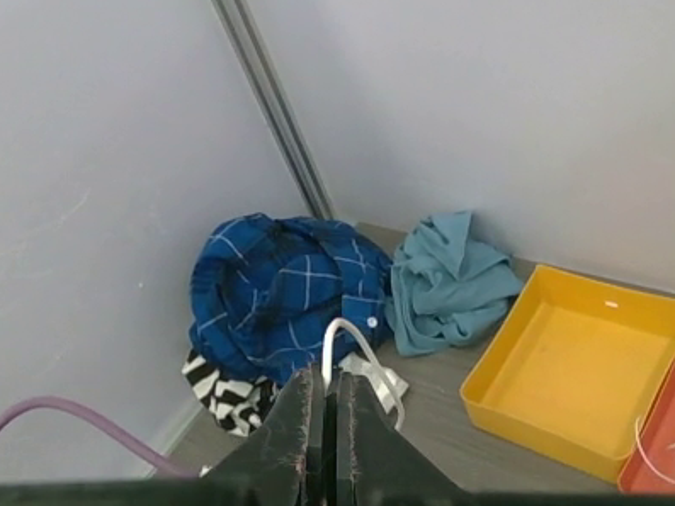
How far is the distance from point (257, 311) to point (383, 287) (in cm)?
16.6

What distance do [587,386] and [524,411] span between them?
7.4 centimetres

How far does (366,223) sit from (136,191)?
370 mm

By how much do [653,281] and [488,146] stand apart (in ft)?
0.82

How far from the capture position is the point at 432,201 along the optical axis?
0.91m

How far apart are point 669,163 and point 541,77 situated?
152mm

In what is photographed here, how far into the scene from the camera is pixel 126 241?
81.4 cm

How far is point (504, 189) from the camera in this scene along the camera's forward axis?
81.6 centimetres

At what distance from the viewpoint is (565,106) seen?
0.68 metres

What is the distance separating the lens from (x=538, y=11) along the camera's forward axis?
626mm

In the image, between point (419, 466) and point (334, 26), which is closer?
point (419, 466)

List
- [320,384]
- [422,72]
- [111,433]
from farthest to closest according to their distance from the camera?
1. [111,433]
2. [422,72]
3. [320,384]

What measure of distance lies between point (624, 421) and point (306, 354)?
1.194ft

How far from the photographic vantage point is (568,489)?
64.3cm

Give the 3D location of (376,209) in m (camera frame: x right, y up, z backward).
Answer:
(0.058, 0.063, -1.003)

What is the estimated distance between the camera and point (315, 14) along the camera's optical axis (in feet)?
2.61

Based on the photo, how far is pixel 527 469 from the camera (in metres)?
0.67

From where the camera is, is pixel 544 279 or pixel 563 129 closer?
pixel 563 129

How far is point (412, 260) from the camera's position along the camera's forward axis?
32.26 inches

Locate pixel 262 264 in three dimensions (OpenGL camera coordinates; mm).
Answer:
(-91, -15, -818)

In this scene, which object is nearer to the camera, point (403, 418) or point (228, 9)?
point (403, 418)

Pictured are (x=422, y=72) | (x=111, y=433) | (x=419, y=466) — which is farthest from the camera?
(x=111, y=433)

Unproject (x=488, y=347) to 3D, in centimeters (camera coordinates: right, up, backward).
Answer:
(16.9, -10.6, -73.7)
